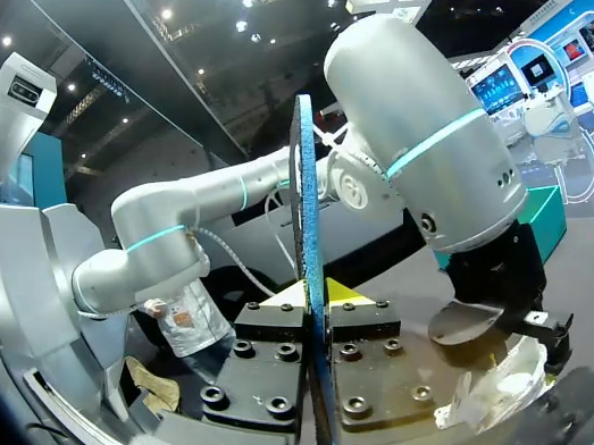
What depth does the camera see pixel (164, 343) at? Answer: 283.5 centimeters from the camera.
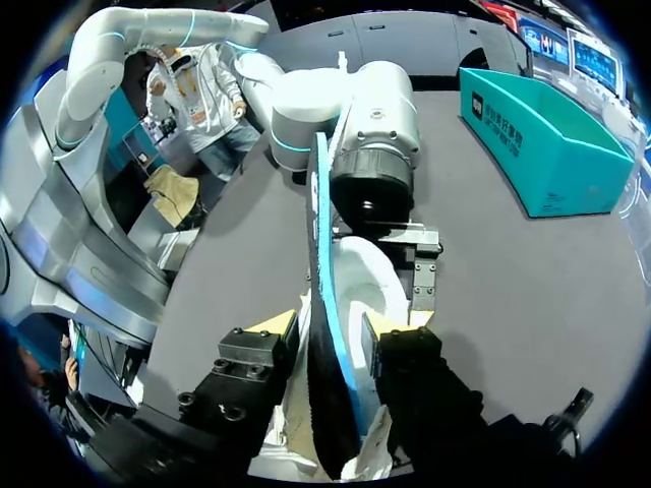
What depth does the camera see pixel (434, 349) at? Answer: 7.4 centimeters from the camera.
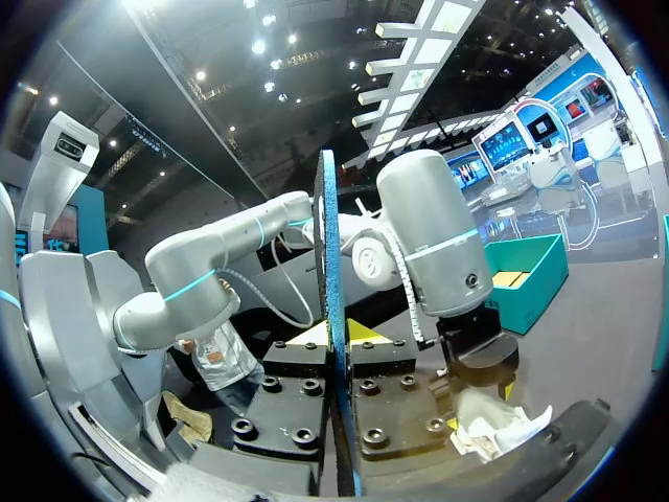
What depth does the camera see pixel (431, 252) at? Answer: 21.3 centimeters from the camera.
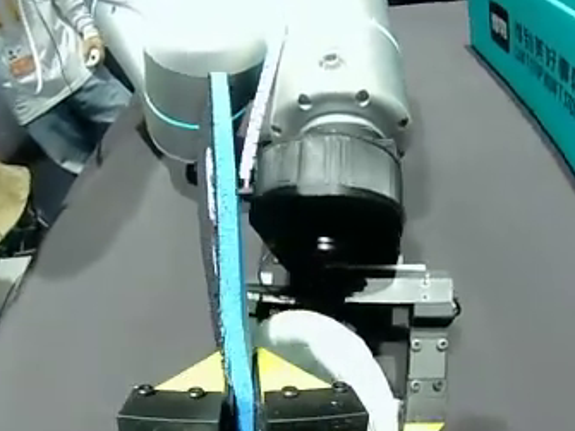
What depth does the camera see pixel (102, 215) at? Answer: 39.6 centimeters from the camera.
